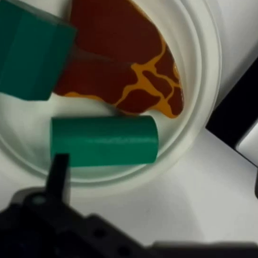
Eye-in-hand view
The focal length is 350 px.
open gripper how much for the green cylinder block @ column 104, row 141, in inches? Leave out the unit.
1.2
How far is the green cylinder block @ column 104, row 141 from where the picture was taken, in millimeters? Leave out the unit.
203
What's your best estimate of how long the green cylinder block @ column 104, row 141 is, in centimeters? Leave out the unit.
6.4
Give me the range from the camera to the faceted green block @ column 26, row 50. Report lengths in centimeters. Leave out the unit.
16.7
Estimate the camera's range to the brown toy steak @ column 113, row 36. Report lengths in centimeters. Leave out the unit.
19.6
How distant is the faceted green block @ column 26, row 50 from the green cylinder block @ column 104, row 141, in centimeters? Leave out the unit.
6.9
